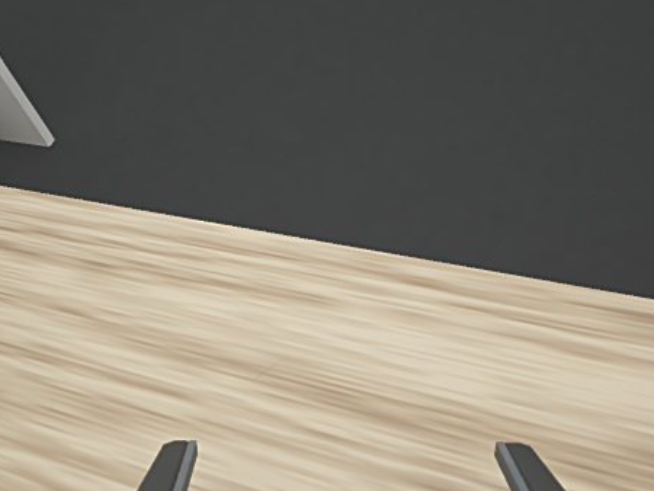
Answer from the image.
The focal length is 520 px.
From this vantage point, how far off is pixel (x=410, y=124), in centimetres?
163.8

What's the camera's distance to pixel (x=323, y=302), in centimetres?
26.7

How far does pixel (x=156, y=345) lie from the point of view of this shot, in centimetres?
26.0

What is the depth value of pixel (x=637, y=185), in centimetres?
141.5

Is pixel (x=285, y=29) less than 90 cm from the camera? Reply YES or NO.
NO.

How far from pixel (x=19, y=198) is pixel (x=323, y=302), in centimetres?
22.0

